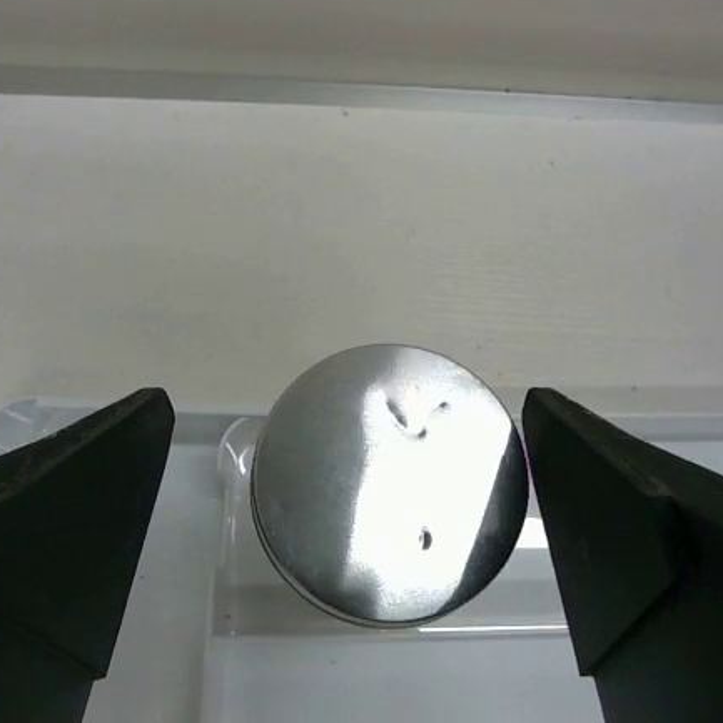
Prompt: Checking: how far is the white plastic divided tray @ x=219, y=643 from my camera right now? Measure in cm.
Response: 25.2

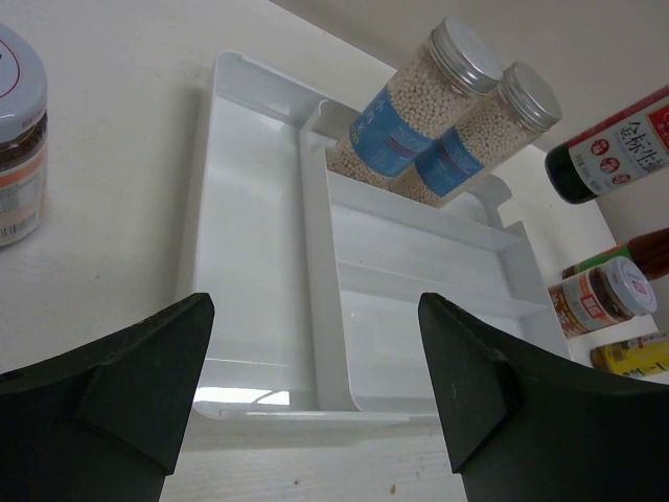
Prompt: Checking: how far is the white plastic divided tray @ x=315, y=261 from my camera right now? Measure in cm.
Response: 29.6

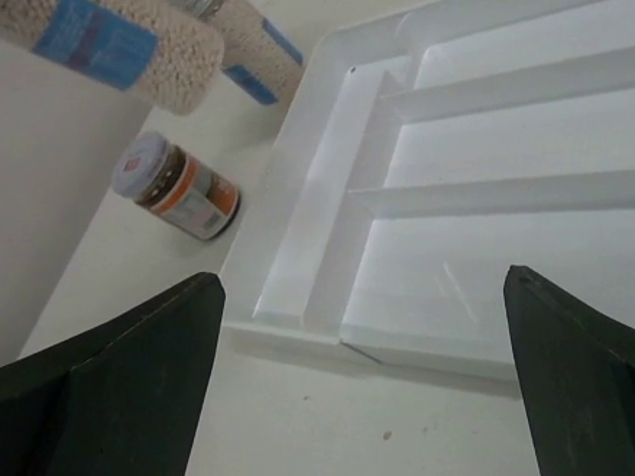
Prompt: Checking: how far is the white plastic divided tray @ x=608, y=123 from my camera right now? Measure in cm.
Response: 33.1

